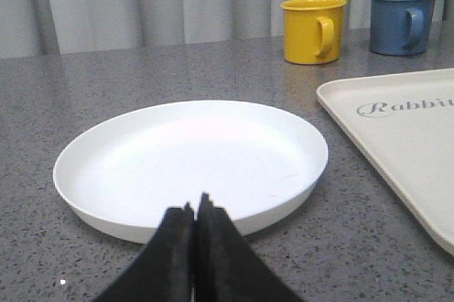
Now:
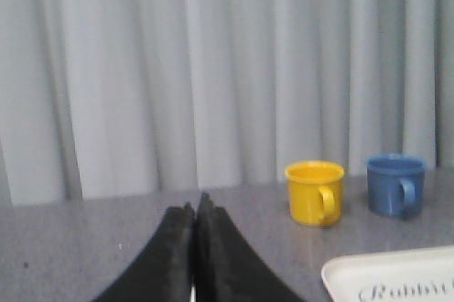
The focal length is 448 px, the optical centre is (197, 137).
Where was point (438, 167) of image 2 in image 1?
[445, 20]
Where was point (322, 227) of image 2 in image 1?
[318, 64]
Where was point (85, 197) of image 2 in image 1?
[62, 51]
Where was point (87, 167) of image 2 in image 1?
[62, 16]
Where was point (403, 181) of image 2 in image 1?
[411, 10]
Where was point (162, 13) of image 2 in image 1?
out of view
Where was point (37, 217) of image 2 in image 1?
[10, 68]
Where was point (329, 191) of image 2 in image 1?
[328, 20]
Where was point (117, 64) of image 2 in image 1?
out of view
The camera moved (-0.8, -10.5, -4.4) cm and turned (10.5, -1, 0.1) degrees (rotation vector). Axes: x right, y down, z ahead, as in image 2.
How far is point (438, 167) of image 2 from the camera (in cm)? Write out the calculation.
In image 1: (445, 20)
Lens distortion: small
Corrected for the turn = (445, 20) rotated by (-10.5, 1, -0.1) degrees = (447, 103)
Parallax in y = 103 - 167 = -64 px
Pixels from centre = 103 - 137 = -34 px
Depth = (focal length * move down - pixels from centre * move ahead) / parallax = (448 * (-10.5) - (-34) * (-4.4)) / (-64) = (-4704 - 149.6) / (-64) = -4853.6 / (-64) = 75.8 cm
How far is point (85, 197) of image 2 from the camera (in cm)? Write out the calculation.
In image 1: (62, 51)
Lens distortion: small
Corrected for the turn = (62, 51) rotated by (-10.5, 1, -0.1) degrees = (73, 135)
Parallax in y = 135 - 197 = -62 px
Pixels from centre = 135 - 137 = -2 px
Depth = (focal length * move down - pixels from centre * move ahead) / parallax = (448 * (-10.5) - (-2) * (-4.4)) / (-62) = (-4704 - 8.8) / (-62) = -4712.8 / (-62) = 76.0 cm
